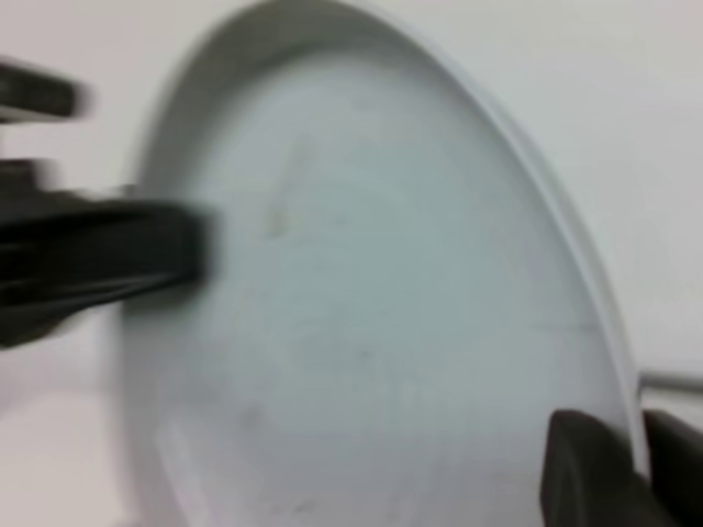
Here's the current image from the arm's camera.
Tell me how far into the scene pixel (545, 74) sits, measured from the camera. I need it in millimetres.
approx. 536 millimetres
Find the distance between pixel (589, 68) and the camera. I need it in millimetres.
approx. 519 millimetres
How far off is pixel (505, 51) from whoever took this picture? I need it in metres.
approx. 0.541 metres
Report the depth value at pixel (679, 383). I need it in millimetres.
approx. 565 millimetres
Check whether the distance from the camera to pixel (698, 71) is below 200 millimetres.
no
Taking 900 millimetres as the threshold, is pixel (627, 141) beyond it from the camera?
no
